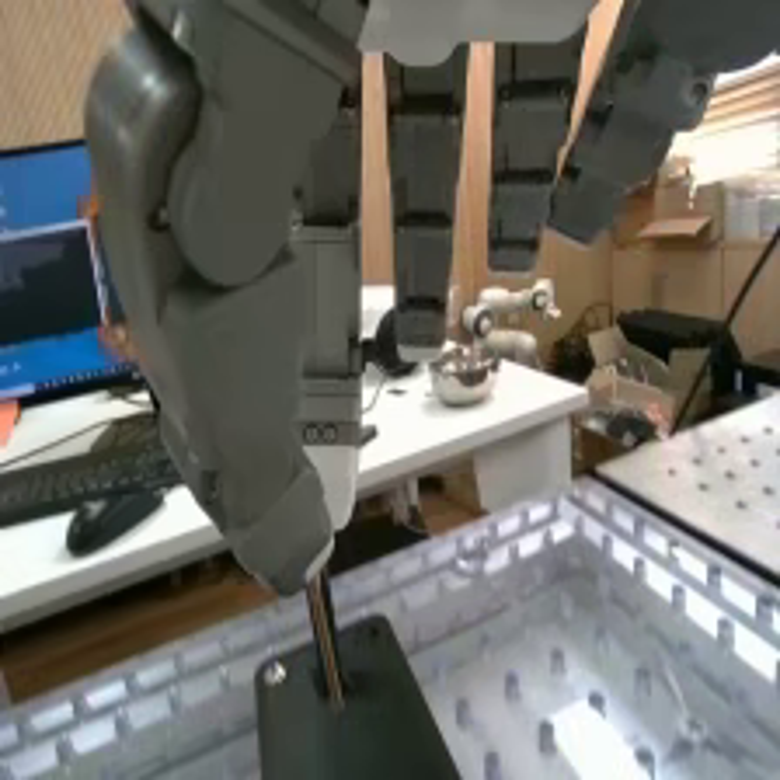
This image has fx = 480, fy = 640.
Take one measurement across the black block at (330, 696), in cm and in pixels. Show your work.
Physical size ≈ 7.8 cm
Edge pixels: (255, 696), (423, 696)
Apparent size = 423 - 255 = 168 px
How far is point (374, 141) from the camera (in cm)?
253.0
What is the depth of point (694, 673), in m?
0.202
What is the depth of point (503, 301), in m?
2.618
